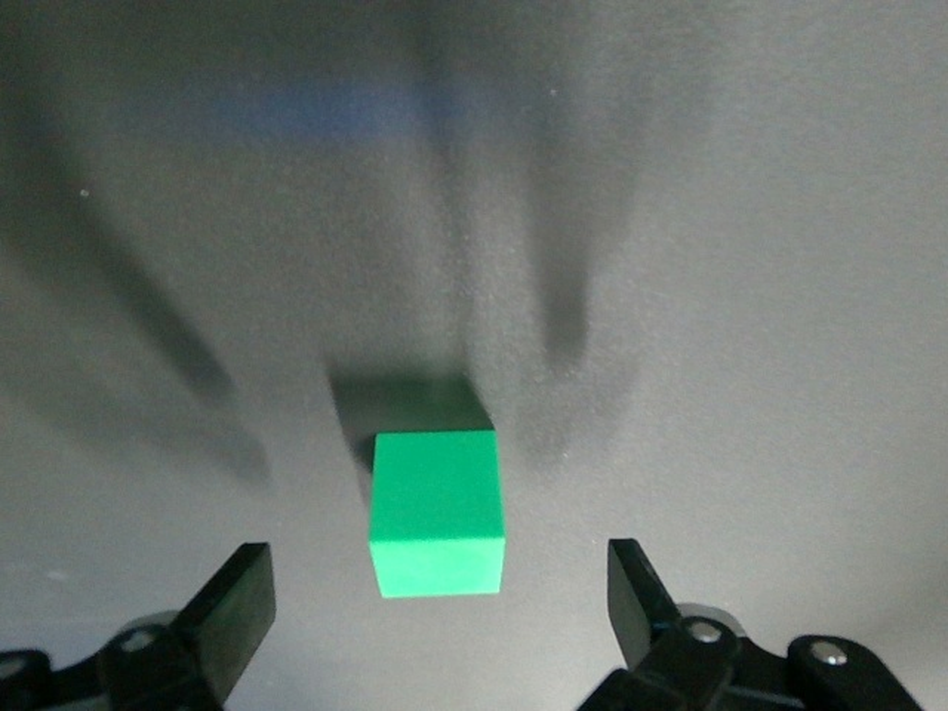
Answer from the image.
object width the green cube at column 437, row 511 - 3.5 cm.
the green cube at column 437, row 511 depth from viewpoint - 15.2 cm.
